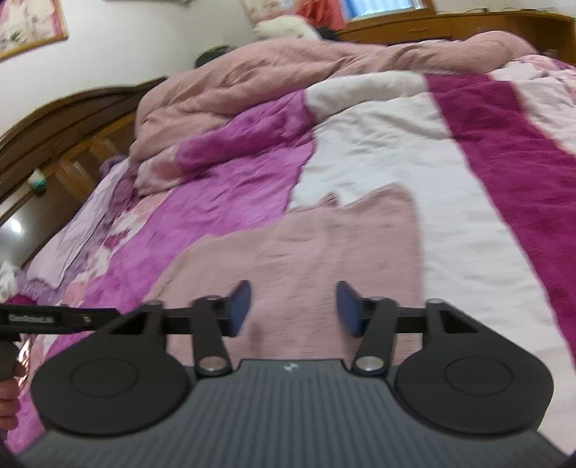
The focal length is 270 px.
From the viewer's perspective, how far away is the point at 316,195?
1.320ft

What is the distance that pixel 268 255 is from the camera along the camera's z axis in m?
0.244

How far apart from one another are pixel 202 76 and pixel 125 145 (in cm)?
81.4

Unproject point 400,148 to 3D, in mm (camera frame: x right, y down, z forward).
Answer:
(185, -126, 423)

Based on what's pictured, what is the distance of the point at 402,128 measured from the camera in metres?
0.459

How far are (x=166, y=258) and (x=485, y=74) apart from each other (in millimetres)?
780

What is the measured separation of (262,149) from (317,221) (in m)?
0.433

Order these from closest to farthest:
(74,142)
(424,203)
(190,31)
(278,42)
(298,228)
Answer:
(298,228) < (424,203) < (278,42) < (74,142) < (190,31)

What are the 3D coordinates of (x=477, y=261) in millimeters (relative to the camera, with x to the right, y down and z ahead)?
(177, 38, 211)

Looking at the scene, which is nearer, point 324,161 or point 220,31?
point 324,161

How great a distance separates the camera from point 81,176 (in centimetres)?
101.0

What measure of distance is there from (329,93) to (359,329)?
1.937 ft

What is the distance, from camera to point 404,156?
0.396 metres

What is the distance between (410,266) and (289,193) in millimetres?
293

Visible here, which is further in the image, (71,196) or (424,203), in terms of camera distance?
(71,196)

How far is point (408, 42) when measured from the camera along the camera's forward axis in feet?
5.524

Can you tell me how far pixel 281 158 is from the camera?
23.17 inches

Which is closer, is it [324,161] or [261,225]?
[261,225]

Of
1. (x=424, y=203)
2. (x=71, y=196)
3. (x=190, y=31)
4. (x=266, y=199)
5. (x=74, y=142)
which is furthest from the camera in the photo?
(x=190, y=31)

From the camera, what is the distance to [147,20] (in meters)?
1.588

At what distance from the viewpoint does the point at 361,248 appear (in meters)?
0.212

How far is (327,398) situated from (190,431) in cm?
2.8

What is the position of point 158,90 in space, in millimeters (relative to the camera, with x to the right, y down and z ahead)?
(-596, -583, 977)
